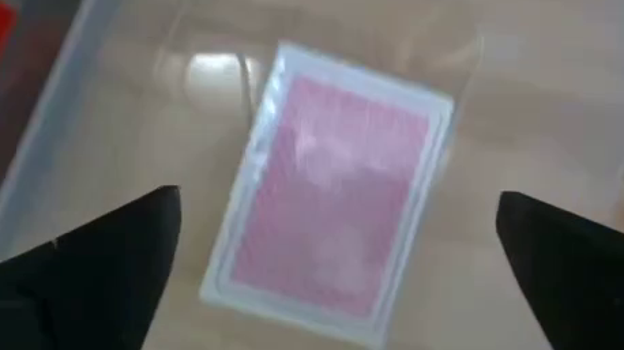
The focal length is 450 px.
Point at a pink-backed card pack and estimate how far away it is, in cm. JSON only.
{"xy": [349, 131], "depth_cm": 15.5}
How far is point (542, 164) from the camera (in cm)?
18.2
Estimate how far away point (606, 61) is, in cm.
18.4
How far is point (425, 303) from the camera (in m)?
0.178
